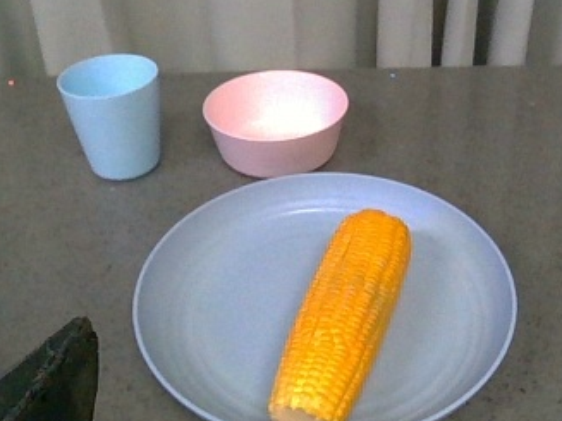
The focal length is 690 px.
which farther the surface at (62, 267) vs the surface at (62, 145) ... The surface at (62, 145).
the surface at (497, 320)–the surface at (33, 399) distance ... 338 millimeters.
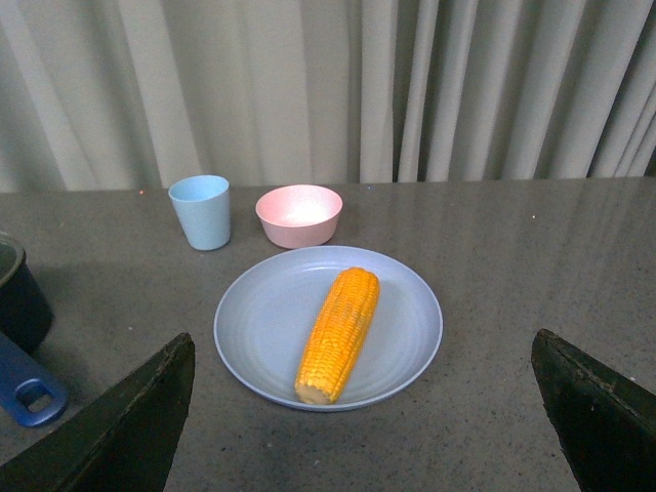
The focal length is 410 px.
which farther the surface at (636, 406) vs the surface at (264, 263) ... The surface at (264, 263).
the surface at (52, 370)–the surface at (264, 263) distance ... 229 millimeters.
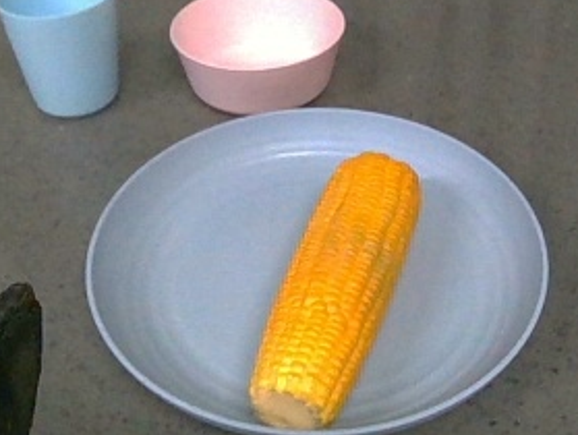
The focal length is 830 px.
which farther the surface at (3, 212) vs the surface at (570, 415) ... The surface at (3, 212).
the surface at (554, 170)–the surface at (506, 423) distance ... 184 millimeters.
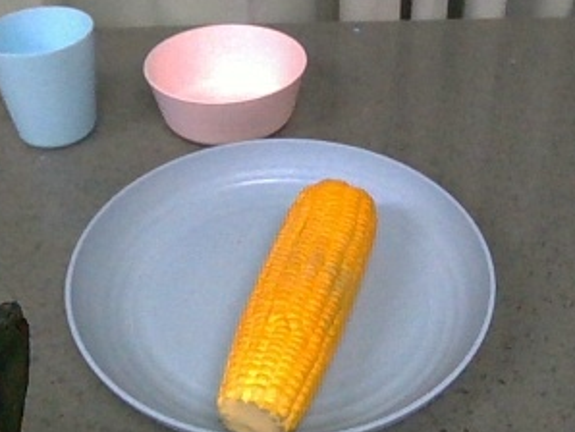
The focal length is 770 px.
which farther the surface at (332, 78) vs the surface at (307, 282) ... The surface at (332, 78).
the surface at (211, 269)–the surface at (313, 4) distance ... 365 millimeters.
